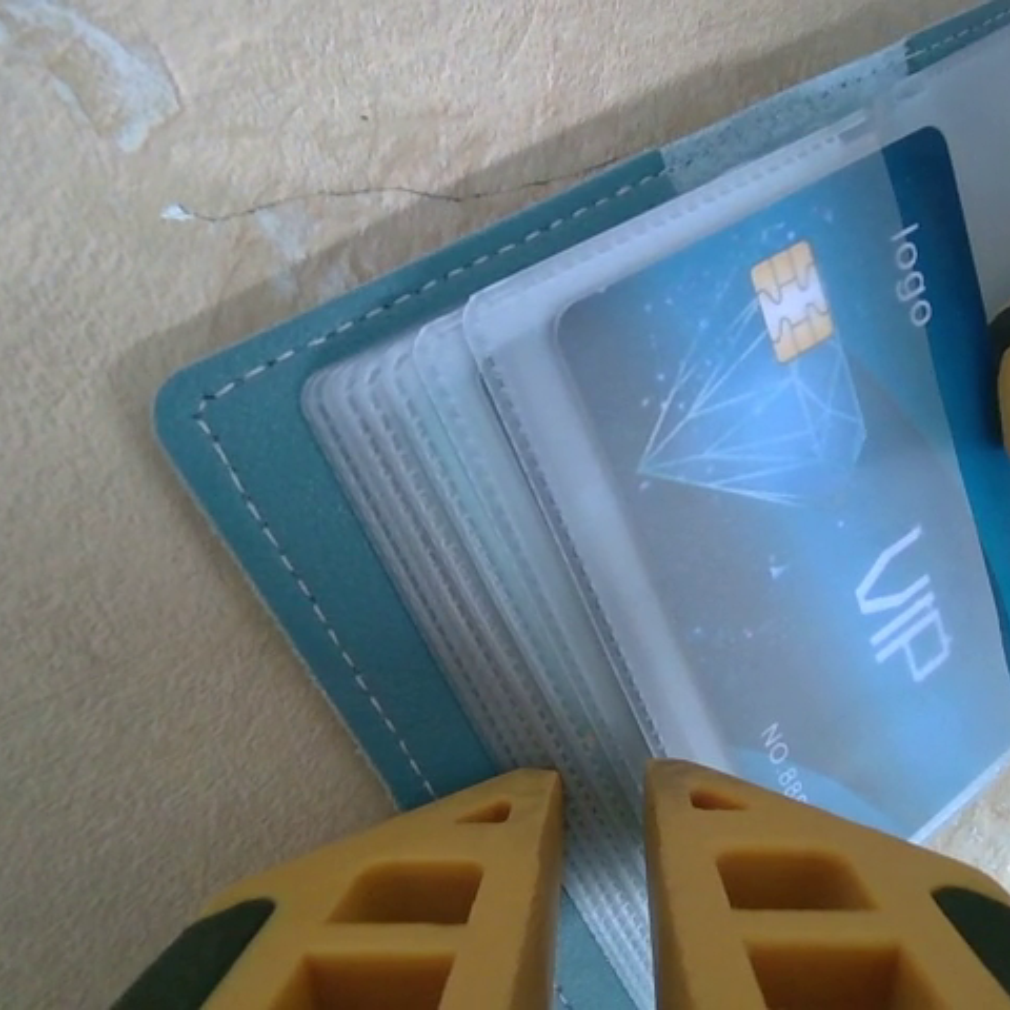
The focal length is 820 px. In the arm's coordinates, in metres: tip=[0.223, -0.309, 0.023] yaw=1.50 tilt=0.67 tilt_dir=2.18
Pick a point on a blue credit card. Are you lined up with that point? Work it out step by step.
Blue credit card: at (806, 527)
Spot straight below the gripper: (594, 799)
Error right in the image ≈ 0.024 m
Error up in the image ≈ 0.031 m
Image right, in the arm's axes = (cos(yaw), sin(yaw)) = (cos(1.50), sin(1.50)) = (0.071, 0.997)
Image up, in the arm's axes = (-sin(yaw), cos(yaw)) = (-0.997, 0.071)
Move = error right * image right + error up * image up = 0.024 * (0.071, 0.997) + 0.031 * (-0.997, 0.071) = (-0.029, 0.026) m
Target = tip + move = (0.223, -0.309) + (-0.029, 0.026) = (0.194, -0.283) m
Distance to move = sqrt((-0.029)^2 + 0.026^2) = 0.039 m
Lined up (within 0.02 m)? 0.039 >= 0.02, so no
